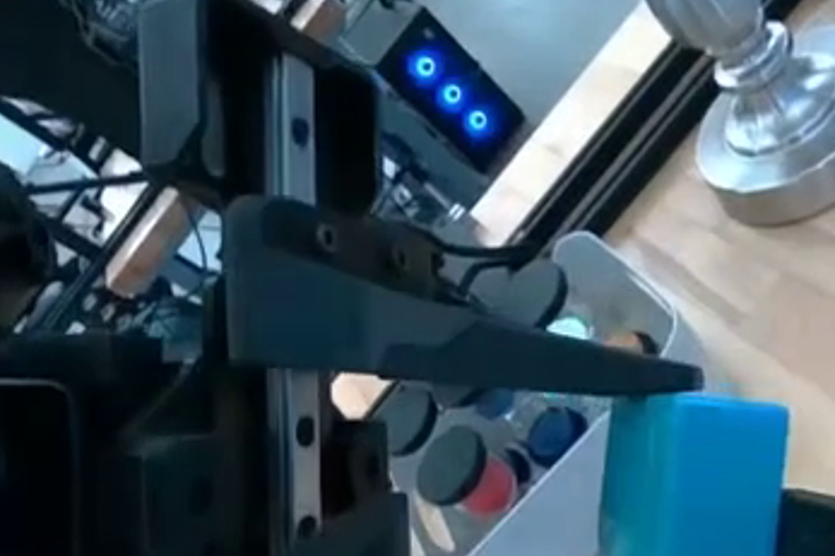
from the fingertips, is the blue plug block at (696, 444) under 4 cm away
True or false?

true

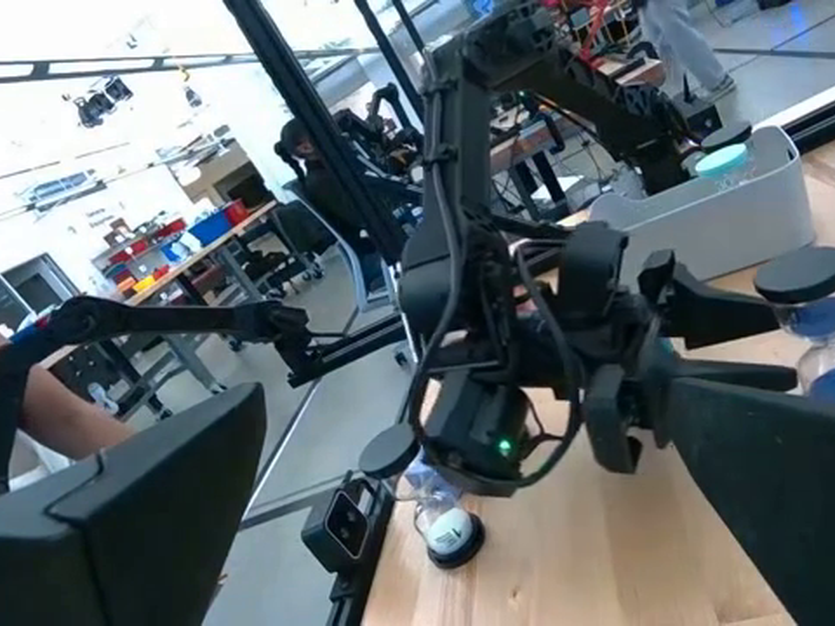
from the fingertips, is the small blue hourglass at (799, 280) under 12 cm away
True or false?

false

